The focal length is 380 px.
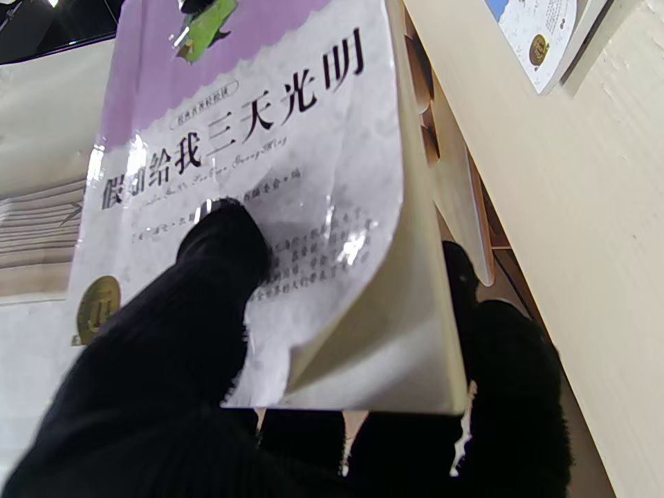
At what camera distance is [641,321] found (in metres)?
0.314

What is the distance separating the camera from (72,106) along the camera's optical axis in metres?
0.732

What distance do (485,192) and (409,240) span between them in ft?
1.812

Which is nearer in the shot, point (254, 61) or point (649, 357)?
point (254, 61)

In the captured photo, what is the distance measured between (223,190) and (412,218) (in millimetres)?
71

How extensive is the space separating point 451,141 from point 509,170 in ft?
0.677

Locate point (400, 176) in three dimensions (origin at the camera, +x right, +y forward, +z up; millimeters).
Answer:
(18, 104, 20)

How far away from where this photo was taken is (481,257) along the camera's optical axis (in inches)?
22.40

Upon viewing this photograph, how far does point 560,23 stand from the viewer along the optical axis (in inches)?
13.13

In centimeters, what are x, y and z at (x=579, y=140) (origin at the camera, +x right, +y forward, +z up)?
(21.8, 35.4, 9.6)

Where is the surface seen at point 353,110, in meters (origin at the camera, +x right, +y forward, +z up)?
(0.006, 0.120, 0.043)

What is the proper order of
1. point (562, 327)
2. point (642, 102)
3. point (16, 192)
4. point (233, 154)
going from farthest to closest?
point (16, 192), point (562, 327), point (642, 102), point (233, 154)

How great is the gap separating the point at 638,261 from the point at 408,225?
299 mm

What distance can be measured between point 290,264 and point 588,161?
1.111 ft

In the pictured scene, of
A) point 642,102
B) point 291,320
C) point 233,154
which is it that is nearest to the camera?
point 291,320

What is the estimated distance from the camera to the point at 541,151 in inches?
16.16

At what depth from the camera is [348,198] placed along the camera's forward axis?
4.42 inches

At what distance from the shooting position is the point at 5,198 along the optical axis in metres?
0.645

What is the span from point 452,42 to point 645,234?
425 mm

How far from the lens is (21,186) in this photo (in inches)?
25.88

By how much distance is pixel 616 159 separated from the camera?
31.6 cm

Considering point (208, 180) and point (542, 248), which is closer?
point (208, 180)

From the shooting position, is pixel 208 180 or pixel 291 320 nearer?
pixel 291 320
